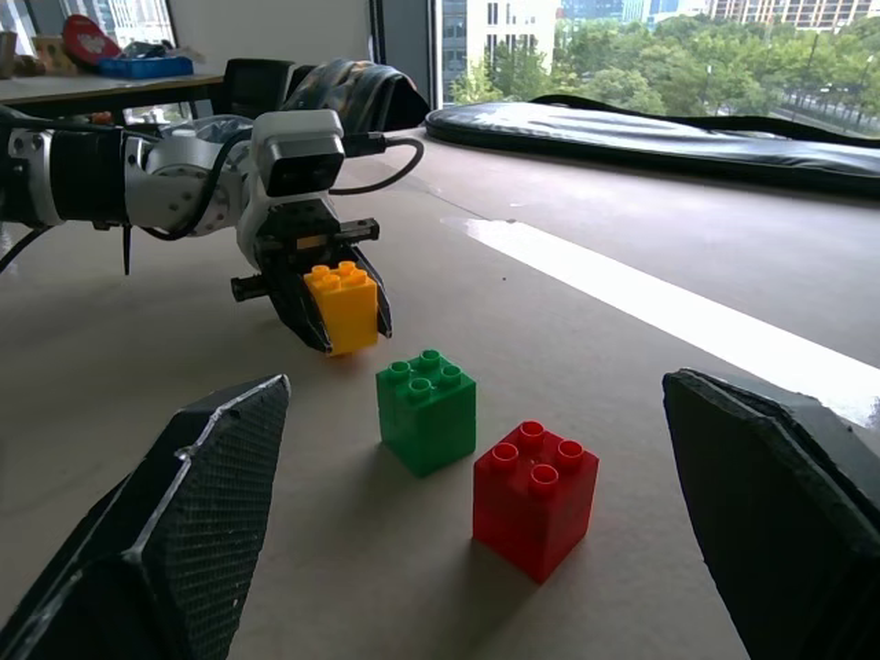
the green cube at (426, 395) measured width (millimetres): 41
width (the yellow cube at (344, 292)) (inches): 1.2
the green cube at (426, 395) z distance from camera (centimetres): 21.8
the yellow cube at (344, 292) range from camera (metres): 0.282
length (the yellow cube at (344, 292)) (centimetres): 4.6
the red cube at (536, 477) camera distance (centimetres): 17.8
